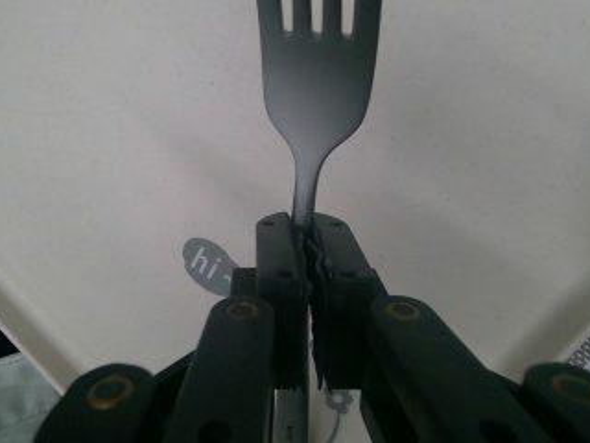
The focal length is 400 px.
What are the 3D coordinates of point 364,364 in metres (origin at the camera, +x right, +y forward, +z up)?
(0.013, 0.078, -0.027)

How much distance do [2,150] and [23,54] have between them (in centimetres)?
4.8

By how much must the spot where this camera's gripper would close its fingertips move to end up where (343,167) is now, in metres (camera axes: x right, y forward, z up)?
(0.019, 0.050, 0.028)

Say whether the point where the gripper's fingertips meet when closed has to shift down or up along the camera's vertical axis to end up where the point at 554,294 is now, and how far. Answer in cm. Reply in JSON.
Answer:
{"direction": "down", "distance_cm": 2.0}

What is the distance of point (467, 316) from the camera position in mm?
155

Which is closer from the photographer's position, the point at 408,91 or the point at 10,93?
the point at 408,91

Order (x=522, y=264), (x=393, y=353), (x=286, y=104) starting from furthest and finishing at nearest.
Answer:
1. (x=522, y=264)
2. (x=286, y=104)
3. (x=393, y=353)

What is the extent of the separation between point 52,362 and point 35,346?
0.011 metres

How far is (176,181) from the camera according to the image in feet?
0.570

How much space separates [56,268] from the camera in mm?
183

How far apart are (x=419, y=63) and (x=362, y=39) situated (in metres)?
0.079

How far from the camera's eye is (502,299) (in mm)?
153

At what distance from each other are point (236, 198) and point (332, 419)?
9.8 cm

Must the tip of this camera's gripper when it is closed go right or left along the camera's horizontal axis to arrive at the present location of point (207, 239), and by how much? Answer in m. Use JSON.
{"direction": "left", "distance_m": 0.038}

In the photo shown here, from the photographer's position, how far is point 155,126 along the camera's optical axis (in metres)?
0.175

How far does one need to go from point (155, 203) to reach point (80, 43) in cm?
8.6

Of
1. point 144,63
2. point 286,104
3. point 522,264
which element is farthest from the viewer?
point 144,63

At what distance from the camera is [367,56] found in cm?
9.0

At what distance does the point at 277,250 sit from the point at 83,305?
0.137 m

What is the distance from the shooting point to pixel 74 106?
18.1 centimetres

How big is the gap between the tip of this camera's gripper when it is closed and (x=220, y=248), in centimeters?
6.7

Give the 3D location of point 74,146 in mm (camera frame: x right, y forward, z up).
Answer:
(-104, 181, 35)

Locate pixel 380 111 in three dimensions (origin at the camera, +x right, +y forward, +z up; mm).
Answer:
(33, 161, 43)

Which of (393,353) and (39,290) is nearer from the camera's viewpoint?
(393,353)

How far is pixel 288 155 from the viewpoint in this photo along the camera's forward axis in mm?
166

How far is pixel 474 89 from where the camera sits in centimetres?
15.5

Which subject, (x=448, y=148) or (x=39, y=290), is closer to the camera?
(x=448, y=148)
